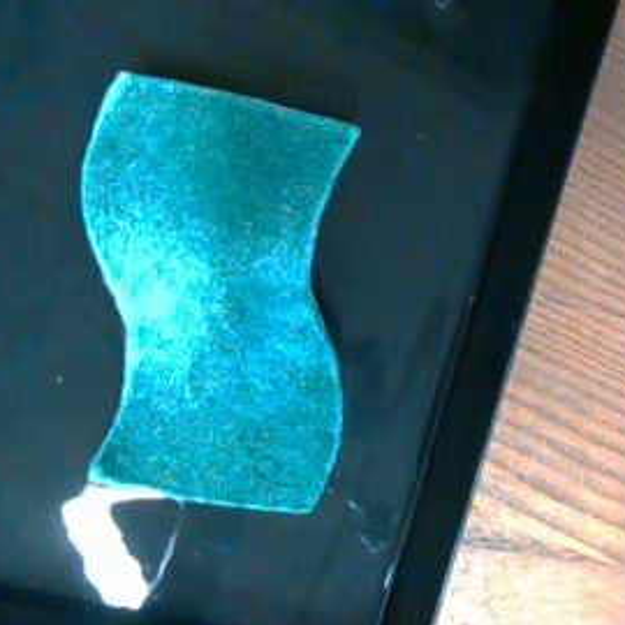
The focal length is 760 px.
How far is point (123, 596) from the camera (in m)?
0.25
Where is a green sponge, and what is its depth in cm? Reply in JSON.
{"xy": [216, 163], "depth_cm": 20.4}
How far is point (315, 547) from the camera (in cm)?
25.4
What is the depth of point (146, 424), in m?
0.21
